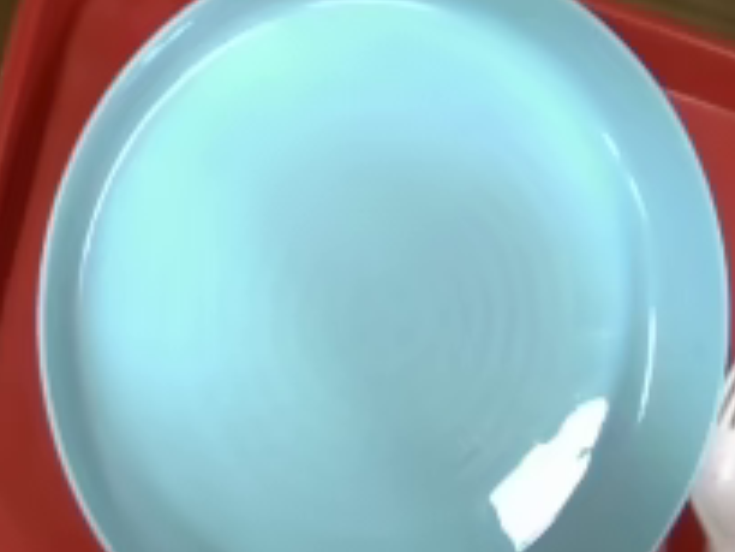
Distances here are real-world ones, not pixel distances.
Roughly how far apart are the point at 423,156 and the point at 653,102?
0.064 meters

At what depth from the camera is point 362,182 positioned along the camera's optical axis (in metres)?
0.303

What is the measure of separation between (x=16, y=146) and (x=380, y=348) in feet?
0.349

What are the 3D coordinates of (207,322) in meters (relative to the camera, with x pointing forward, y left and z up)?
(0.287, 0.040, -0.011)

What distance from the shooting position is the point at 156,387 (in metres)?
0.282

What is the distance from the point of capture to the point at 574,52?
12.36 inches

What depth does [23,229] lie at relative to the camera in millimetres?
272

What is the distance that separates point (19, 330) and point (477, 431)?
12.3cm

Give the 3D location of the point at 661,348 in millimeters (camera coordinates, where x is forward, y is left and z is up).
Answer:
(330, -78, -19)

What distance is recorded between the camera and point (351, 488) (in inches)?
11.95

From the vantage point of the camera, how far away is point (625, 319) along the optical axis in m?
0.331

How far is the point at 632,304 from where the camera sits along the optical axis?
0.331m

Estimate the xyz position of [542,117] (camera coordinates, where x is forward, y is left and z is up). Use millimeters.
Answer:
(321, -46, 43)

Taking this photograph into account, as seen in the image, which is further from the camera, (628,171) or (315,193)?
(628,171)

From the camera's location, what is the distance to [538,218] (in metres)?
0.323

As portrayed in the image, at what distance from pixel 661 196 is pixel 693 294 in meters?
0.028

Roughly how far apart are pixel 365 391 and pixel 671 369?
0.086 m

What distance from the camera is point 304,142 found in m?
0.296

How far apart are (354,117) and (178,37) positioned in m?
0.054
